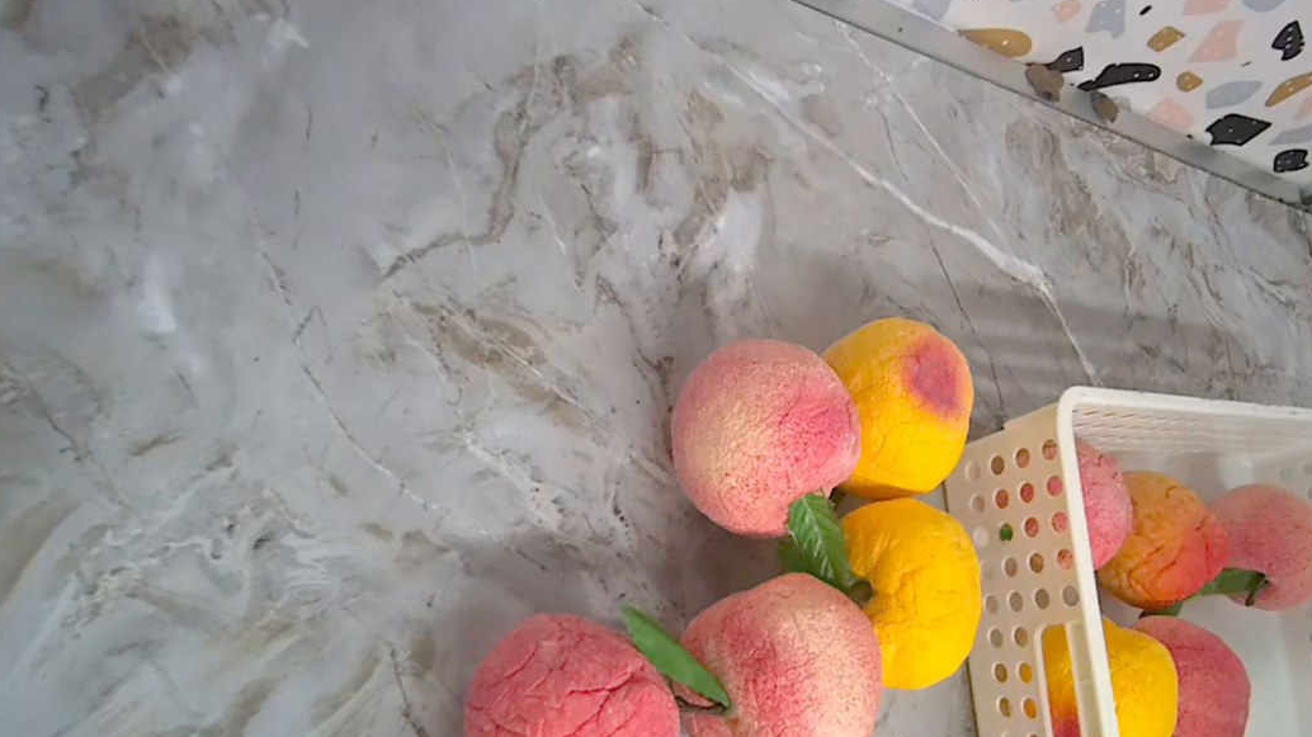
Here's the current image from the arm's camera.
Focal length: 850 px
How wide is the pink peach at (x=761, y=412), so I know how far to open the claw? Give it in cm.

Best guess: 6.7 centimetres.

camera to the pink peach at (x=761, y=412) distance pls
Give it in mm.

It's about 297 millimetres away.

